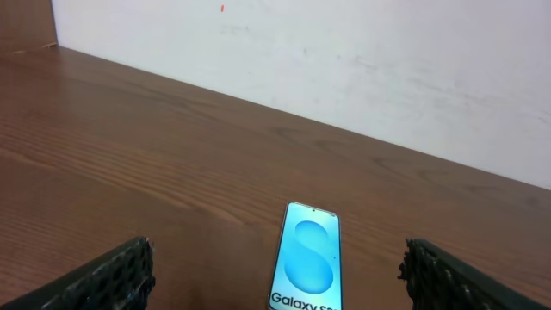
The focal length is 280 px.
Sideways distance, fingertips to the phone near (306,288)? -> Right: 2.8 cm.
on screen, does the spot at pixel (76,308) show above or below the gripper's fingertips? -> Below.
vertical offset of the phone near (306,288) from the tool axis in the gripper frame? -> Down: 15.6 cm.
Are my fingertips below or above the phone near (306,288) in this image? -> Above.
